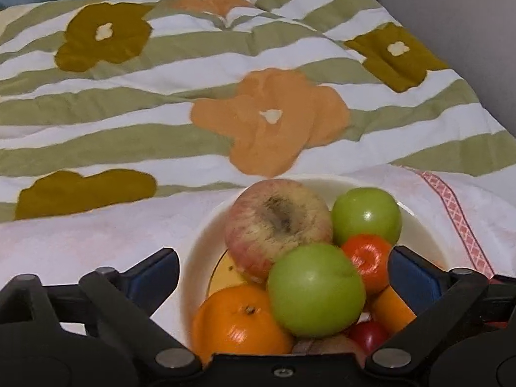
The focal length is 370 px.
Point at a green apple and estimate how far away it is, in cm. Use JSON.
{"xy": [315, 288], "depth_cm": 17.9}
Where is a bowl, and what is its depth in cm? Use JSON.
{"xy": [204, 257], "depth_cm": 25.2}
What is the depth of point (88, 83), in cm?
66.8
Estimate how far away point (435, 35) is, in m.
1.069
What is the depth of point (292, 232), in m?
0.224
